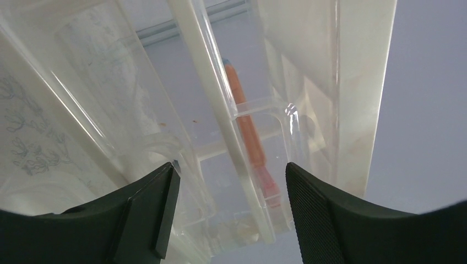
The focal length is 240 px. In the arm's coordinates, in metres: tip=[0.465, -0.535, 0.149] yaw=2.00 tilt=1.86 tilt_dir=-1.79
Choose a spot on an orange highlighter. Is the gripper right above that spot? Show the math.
Orange highlighter: pixel (256, 156)
Where the gripper would land: (231, 164)
Error right in the picture ≈ 0.003 m
Error up in the picture ≈ 0.035 m
Picture right, in the arm's axes = (cos(yaw), sin(yaw)) = (cos(2.00), sin(2.00)) = (-0.416, 0.909)
Picture up, in the arm's axes = (-sin(yaw), cos(yaw)) = (-0.909, -0.416)
Move = error right × picture right + error up × picture up = 0.003 × (-0.416, 0.909) + 0.035 × (-0.909, -0.416) = (-0.033, -0.012) m
Target = tip + move = (0.465, -0.535) + (-0.033, -0.012) = (0.432, -0.547) m
Length of the move = √((-0.033)² + (-0.012)²) = 0.035 m
Lined up (within 0.02 m)? 0.035 ≥ 0.02, so no
